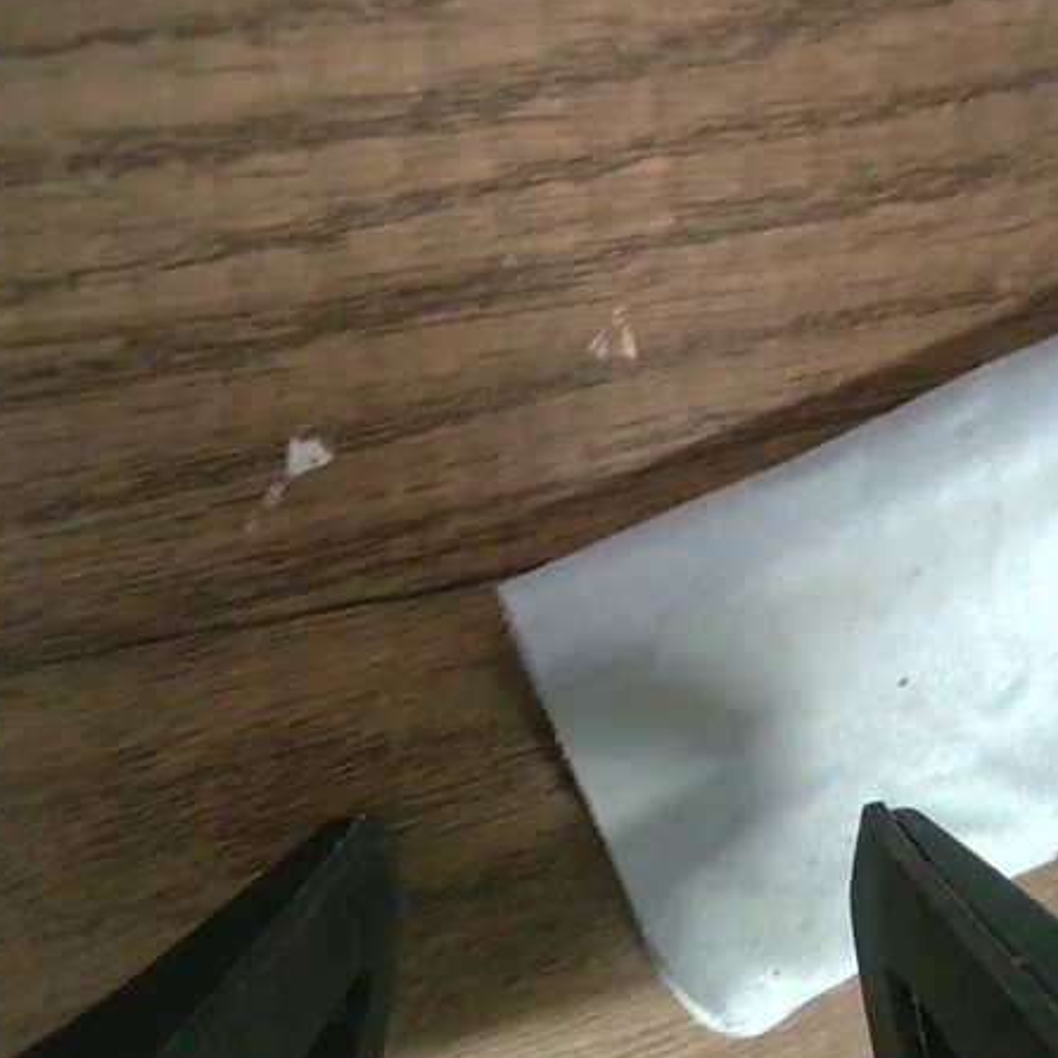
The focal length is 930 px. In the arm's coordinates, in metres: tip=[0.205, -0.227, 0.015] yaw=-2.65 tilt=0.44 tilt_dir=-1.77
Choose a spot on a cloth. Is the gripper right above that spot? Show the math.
Cloth: pixel (1009, 603)
Going straight down, the gripper lands at: (606, 834)
Error right in the picture ~ 0.051 m
Error up in the picture ~ 0.023 m
Picture right, in the arm's axes = (cos(yaw), sin(yaw)) = (cos(-2.65), sin(-2.65)) = (-0.882, -0.472)
Picture up, in the arm's axes = (-sin(yaw), cos(yaw)) = (0.472, -0.882)
Move = error right * picture right + error up * picture up = 0.051 * (-0.882, -0.472) + 0.023 * (0.472, -0.882) = (-0.034, -0.044) m
New position = tip + move = (0.205, -0.227) + (-0.034, -0.044) = (0.171, -0.271) m
Distance to move = sqrt((-0.034)**2 + (-0.044)**2) = 0.056 m
Lined up (within 0.02 m)? 0.056 >= 0.02, so no
